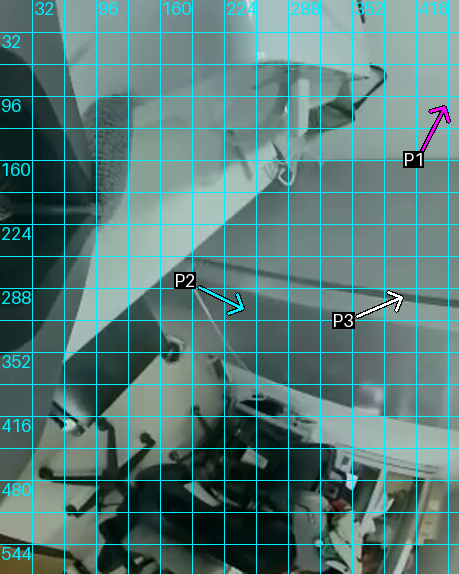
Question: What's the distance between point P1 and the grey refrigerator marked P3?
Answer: about 27.9 in

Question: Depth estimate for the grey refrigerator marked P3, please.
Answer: about 16.0 in

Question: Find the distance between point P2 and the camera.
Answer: about 23.0 in

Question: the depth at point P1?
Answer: about 21.0 in

